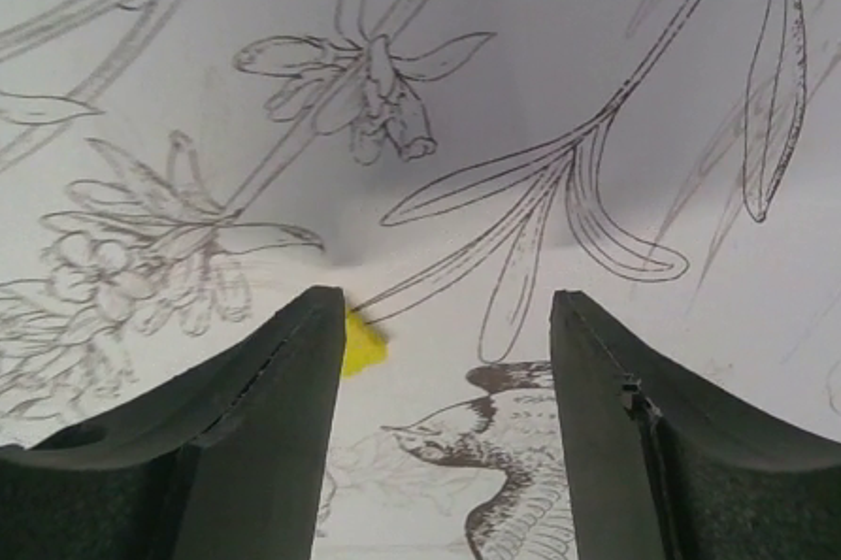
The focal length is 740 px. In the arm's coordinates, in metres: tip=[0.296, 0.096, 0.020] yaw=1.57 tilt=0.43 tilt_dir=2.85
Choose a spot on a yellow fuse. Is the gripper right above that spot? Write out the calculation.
Yellow fuse: pixel (366, 344)
Going straight down, the gripper lands at: (424, 270)
Error right in the picture ~ -0.013 m
Error up in the picture ~ -0.018 m
Picture right, in the arm's axes = (cos(yaw), sin(yaw)) = (cos(1.57), sin(1.57)) = (0.001, 1.000)
Picture up, in the arm's axes = (-sin(yaw), cos(yaw)) = (-1.000, 0.001)
Move = error right * picture right + error up * picture up = -0.013 * (0.001, 1.000) + (-0.018) * (-1.000, 0.001) = (0.018, -0.013) m
Target = tip + move = (0.296, 0.096) + (0.018, -0.013) = (0.314, 0.083) m
Length of the move = sqrt(0.018**2 + (-0.013)**2) = 0.022 m
Lined up (within 0.02 m)? 0.022 >= 0.02, so no
